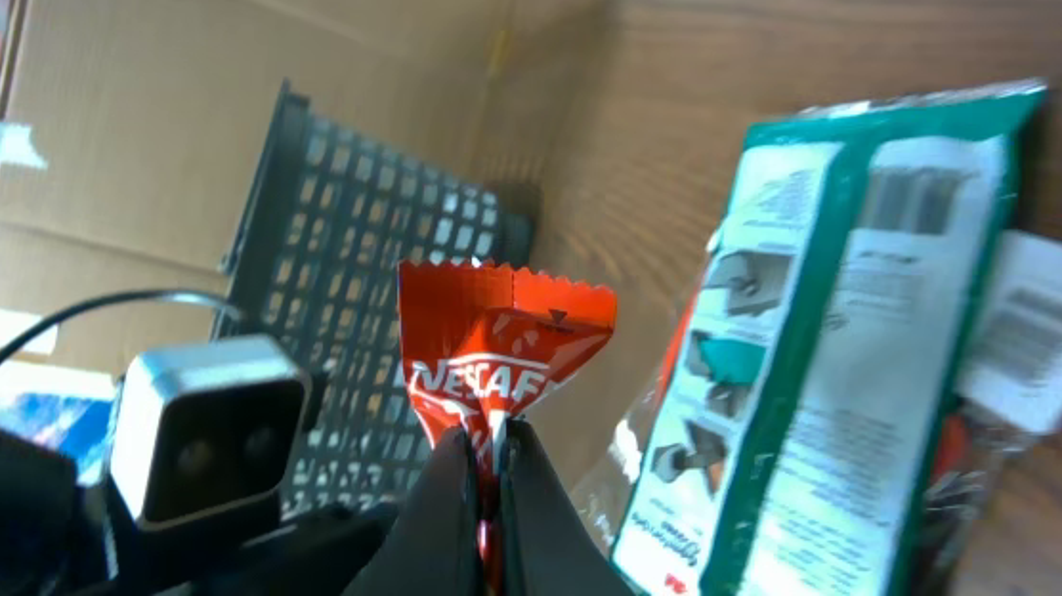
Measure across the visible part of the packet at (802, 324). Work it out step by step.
Real size ≈ 12.9 cm
Edge pixels: (696, 295), (953, 367)
Size in the image = sqrt((953 - 696)^2 + (367 - 295)^2) = 267 px
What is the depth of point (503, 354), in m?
0.099
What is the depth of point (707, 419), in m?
0.314
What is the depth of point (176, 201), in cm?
84.7
